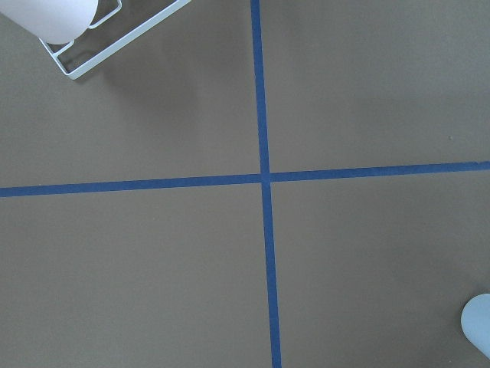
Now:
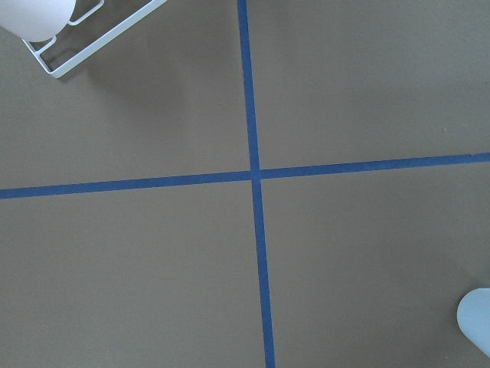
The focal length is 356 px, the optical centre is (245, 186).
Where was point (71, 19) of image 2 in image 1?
[91, 22]
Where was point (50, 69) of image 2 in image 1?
[68, 70]
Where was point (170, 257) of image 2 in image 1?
[180, 256]
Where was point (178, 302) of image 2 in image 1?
[187, 301]
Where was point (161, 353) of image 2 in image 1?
[169, 352]
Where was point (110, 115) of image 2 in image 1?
[125, 116]
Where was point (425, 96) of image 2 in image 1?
[432, 104]
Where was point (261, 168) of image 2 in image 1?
[271, 171]
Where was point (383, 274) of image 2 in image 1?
[389, 278]
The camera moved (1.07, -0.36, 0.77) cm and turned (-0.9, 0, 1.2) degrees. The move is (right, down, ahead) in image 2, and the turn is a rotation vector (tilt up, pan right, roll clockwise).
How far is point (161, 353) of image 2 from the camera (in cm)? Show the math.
Match in image 1: (169, 352)
Lens distortion: small
Without the rotation = (169, 352) rotated by (0.9, 0, -1.2) degrees = (173, 347)
Shift in x = 173 - 161 = 12 px
Pixels from centre = 173 - 245 = -72 px
Depth = (focal length · move right - pixels from centre · move ahead) / shift = (356 · 1.07 - (-72) · 0.77) / 12 = (380.92 - (-55.44)) / 12 = 436.36 / 12 = 36.4 cm
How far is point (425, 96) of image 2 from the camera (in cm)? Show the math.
Match in image 1: (432, 104)
Lens distortion: small
Without the rotation = (432, 104) rotated by (0.9, 0, -1.2) degrees = (431, 94)
Shift in x = 431 - 425 = 6 px, too small to triangulate
Estimated depth ≈ 38.3 cm
